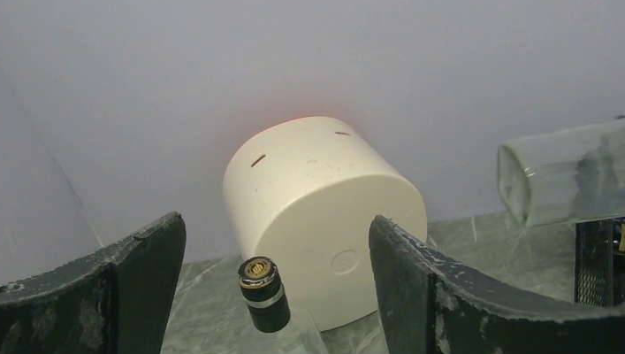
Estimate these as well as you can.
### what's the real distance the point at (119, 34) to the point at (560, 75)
62.7 centimetres.

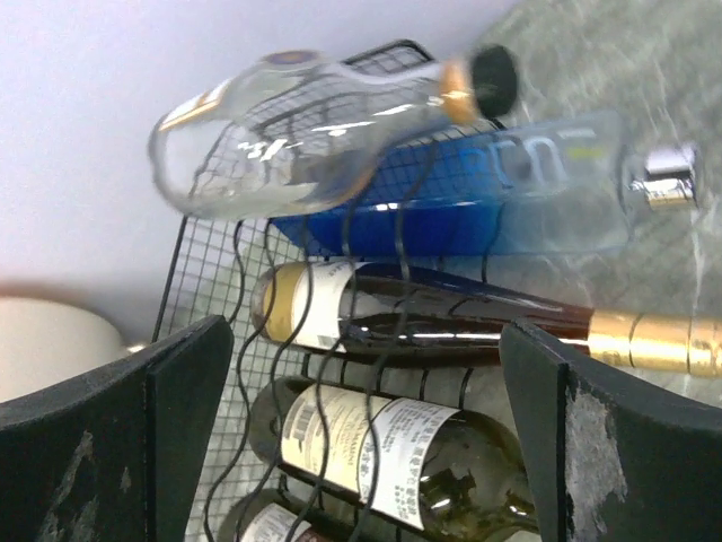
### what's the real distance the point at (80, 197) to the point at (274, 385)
26.9 centimetres.

